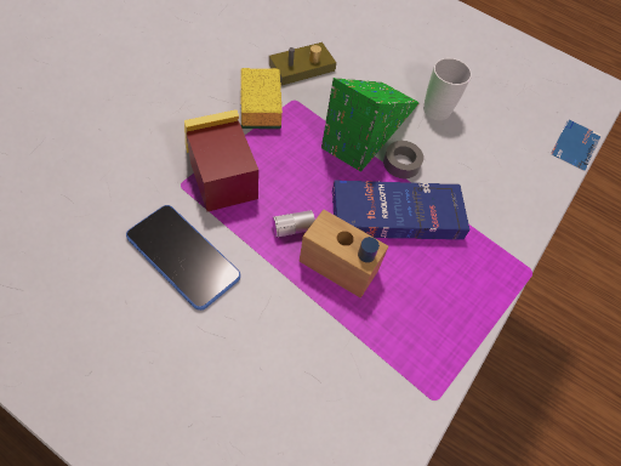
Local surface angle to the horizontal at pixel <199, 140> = 0°
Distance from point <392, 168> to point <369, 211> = 9 cm
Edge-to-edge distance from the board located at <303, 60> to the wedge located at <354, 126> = 7 cm
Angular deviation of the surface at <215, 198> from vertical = 0°
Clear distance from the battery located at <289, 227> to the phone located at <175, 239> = 6 cm
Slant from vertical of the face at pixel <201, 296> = 89°
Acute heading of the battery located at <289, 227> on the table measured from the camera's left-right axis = 15°
